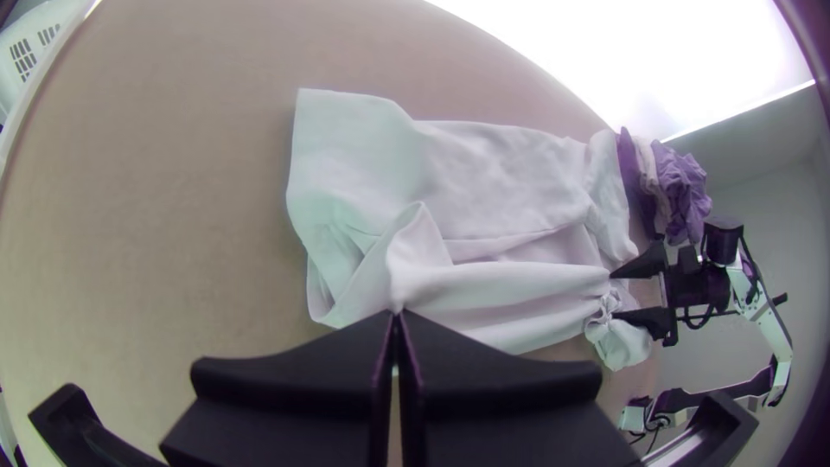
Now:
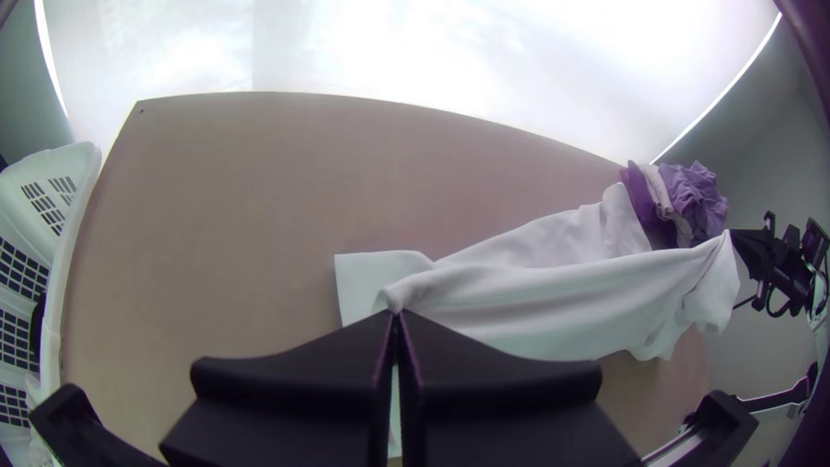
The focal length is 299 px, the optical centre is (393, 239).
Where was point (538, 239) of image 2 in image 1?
[518, 143]
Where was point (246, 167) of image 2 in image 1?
[234, 7]
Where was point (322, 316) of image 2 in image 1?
[269, 144]
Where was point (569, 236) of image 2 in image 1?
[551, 152]
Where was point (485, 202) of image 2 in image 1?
[470, 93]
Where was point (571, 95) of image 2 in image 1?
[579, 52]
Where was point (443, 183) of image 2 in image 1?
[430, 62]
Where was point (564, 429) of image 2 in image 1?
on the gripper
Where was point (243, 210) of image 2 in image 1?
[218, 40]
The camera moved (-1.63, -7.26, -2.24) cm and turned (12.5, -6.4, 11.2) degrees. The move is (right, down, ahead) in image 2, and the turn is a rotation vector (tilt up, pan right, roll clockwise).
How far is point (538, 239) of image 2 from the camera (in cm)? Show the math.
Same point in image 1: (518, 143)
Lens distortion: too large to triangulate
Estimated depth ~ 34.1 cm
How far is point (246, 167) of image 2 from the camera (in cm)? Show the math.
Same point in image 1: (234, 7)
Lens distortion: too large to triangulate
Estimated depth ~ 28.0 cm
